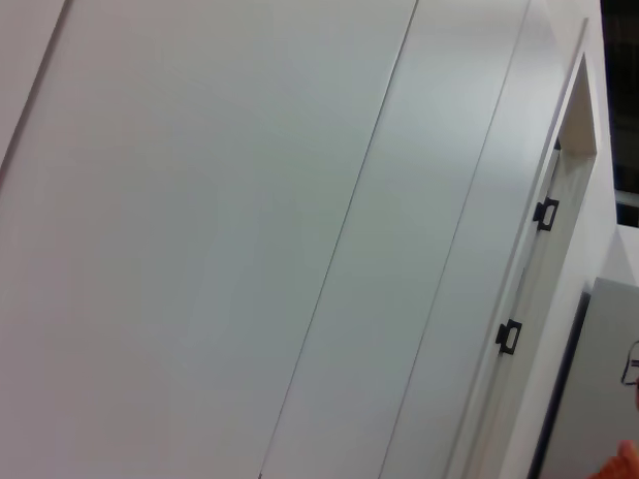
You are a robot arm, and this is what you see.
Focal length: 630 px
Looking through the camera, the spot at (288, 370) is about 64 cm away.
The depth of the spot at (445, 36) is 80 cm.
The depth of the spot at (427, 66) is 77 cm.
